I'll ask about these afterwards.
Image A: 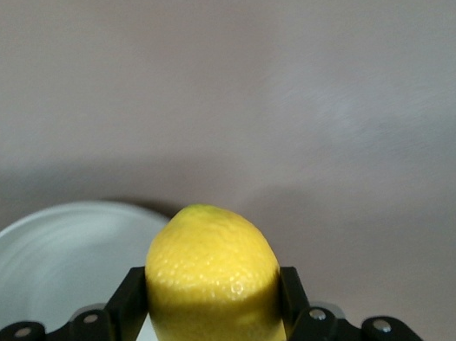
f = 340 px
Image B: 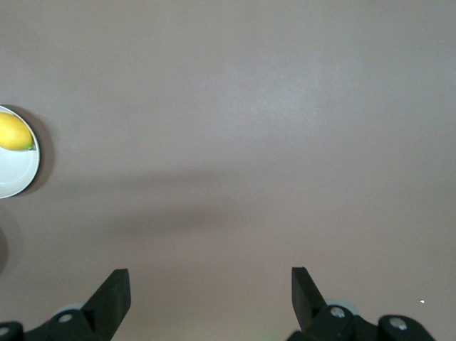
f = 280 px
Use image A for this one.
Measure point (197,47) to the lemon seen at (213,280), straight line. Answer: Just about 6.3 inches.
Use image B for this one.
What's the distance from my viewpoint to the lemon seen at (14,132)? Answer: Roughly 20.7 inches from the viewpoint.
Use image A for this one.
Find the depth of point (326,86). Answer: 9.0 inches, roughly.
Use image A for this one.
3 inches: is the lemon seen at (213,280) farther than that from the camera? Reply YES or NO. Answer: YES
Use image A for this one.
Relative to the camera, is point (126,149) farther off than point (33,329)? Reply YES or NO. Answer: YES
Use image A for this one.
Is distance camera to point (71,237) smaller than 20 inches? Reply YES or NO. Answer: YES
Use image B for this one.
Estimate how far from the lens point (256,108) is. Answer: Approximately 22.0 inches.
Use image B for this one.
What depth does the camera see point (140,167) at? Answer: Depth: 22.8 inches.
